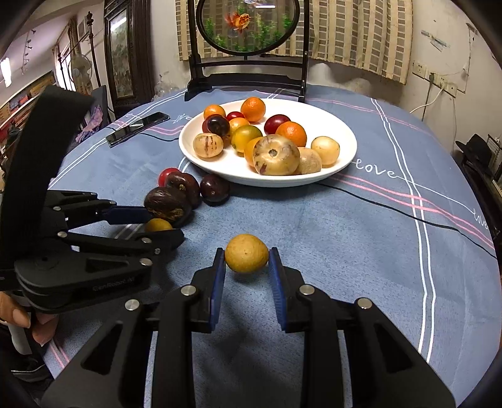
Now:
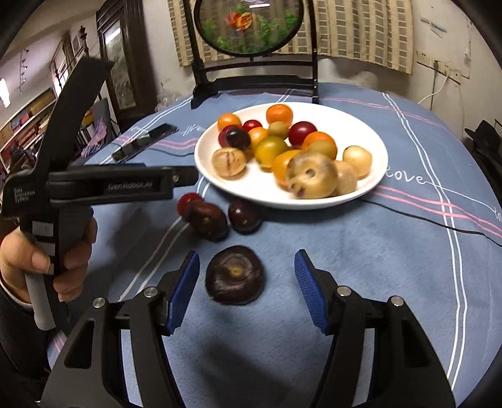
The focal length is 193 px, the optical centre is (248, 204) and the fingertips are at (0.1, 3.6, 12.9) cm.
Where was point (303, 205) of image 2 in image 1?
[265, 181]
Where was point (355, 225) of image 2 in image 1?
[317, 205]
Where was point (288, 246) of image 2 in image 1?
[250, 217]
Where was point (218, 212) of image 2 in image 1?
[192, 181]
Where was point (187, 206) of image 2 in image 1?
[166, 177]
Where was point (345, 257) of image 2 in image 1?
[302, 231]
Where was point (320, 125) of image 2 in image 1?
[299, 120]
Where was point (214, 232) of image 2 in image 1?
[187, 202]
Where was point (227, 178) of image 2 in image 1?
[205, 159]
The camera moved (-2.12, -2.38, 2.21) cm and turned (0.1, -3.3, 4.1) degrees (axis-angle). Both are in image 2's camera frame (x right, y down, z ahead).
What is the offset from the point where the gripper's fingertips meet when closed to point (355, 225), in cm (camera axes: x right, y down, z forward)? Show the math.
Same point in image 1: (317, 205)
Lens distortion: too large to triangulate
Depth by eye ≈ 16.3 cm
Right of the camera ≈ 10.2 cm
Down from the camera ≈ 2.0 cm
Offset = (right, down, depth) - fingertips = (10.2, 2.0, 16.3) - (0.1, 3.6, 12.9) = (10.1, -1.6, 3.4) cm
If I closed now, would that point be between the fingertips? no
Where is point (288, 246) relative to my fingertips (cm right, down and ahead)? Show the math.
Same point in image 1: (250, 217)
Lens distortion: small
Corrected for the turn = (250, 217) rotated by (-0.1, 3.3, -4.1) degrees = (262, 217)
Disparity in y = 217 - 246 = -29 px
Pixels from centre = 217 - 204 = 13 px
Depth = (focal length · move down - pixels from centre · move ahead) / disparity = (193 · (-2.38) - 13 · 2.21) / (-29) = (-459.34 - 28.73) / (-29) = -488.07 / (-29) = 16.8 cm
Right of the camera = (x - centre x) · depth / focal length = (288 - 248) · 16.8 / 193 = 3.5 cm
Down from the camera = (y - centre y) · depth / focal length = (246 - 204) · 16.8 / 193 = 3.7 cm
Offset = (right, down, depth) - fingertips = (3.5, 3.7, 16.8) - (0.1, 3.6, 12.9) = (3.4, 0.1, 3.9) cm
If I closed now, would that point be between the fingertips? no
